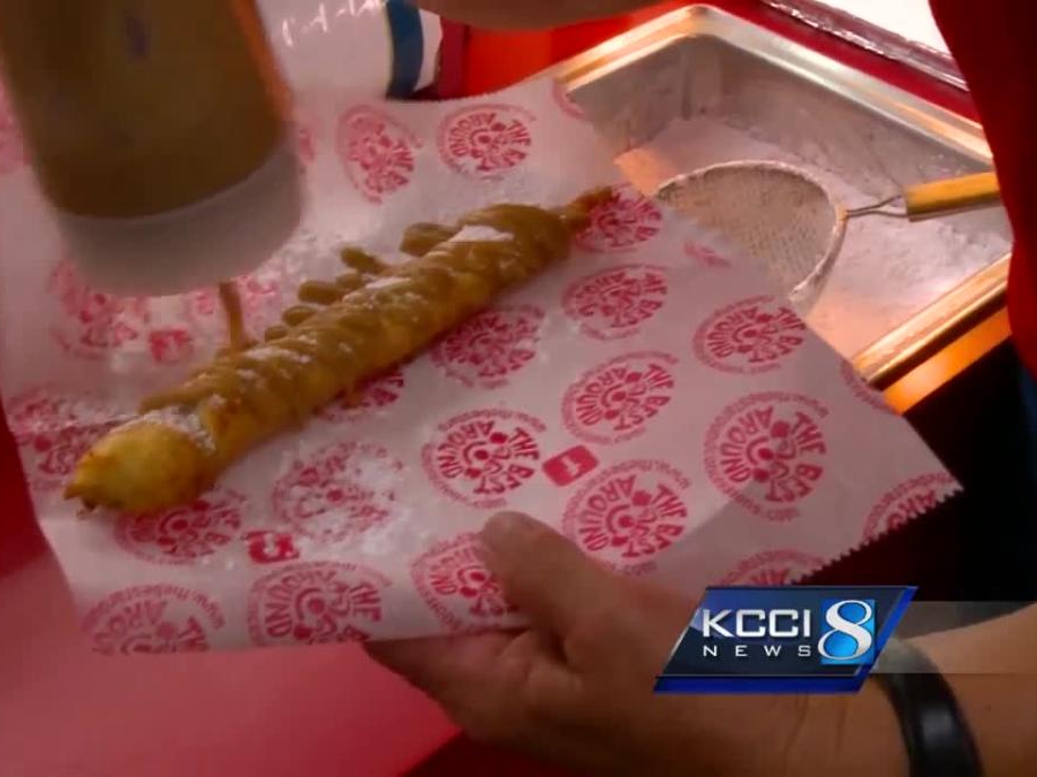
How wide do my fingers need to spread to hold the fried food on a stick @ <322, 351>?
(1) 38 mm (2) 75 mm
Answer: 1
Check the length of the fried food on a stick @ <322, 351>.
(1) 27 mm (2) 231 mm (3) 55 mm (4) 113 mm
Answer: 2
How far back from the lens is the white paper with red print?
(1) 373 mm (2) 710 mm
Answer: 2
